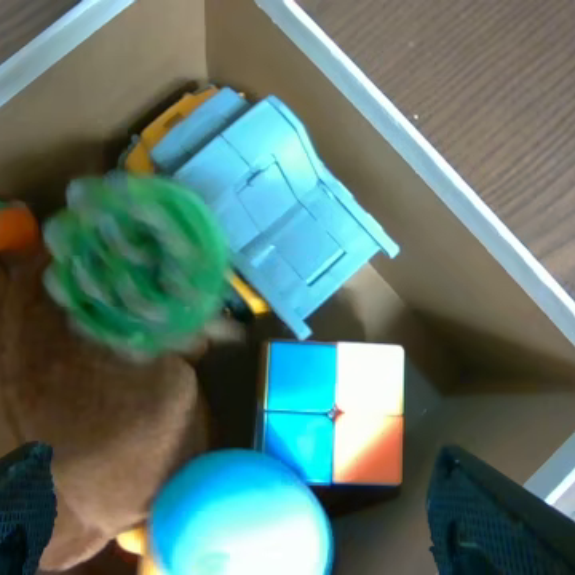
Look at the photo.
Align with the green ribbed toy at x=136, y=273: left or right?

left

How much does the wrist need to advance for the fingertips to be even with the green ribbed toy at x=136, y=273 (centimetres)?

roughly 6.1 cm

